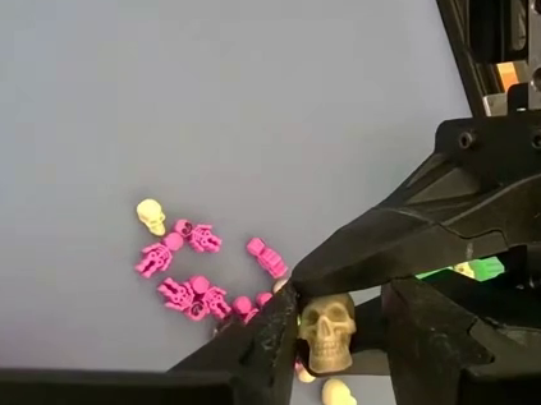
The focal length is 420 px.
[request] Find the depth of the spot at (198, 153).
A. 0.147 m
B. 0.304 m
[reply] B
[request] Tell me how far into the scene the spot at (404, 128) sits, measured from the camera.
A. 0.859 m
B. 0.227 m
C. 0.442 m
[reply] C
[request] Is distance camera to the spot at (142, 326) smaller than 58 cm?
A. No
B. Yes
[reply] B
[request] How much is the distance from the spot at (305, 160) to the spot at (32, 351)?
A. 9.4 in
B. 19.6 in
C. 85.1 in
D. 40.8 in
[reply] A
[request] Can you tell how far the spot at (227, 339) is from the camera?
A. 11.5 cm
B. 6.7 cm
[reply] B
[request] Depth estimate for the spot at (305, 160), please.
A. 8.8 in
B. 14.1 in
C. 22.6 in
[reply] B
